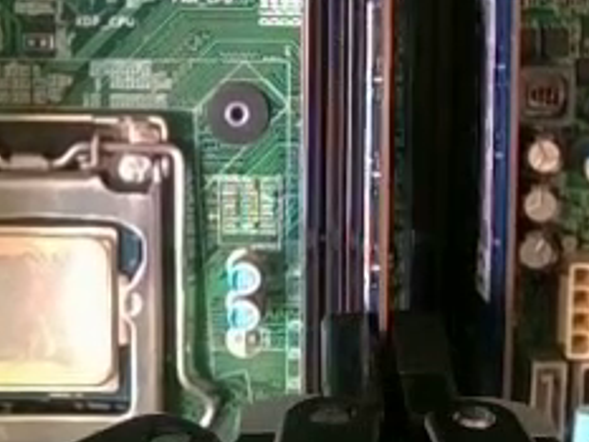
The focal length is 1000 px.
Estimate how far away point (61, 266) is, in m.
0.19
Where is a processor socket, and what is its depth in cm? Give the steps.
Location: (36, 289)
Opposite edges: (37, 228), (37, 392)
Span in pixels = 392 − 228 = 164 px
Actual span ≈ 3.2 cm
Depth = focal length × actual span ÷ span in pixels = 1000 × 3.2 ÷ 164 = 19.5 cm
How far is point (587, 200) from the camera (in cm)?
19.0
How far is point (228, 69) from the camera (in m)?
0.19
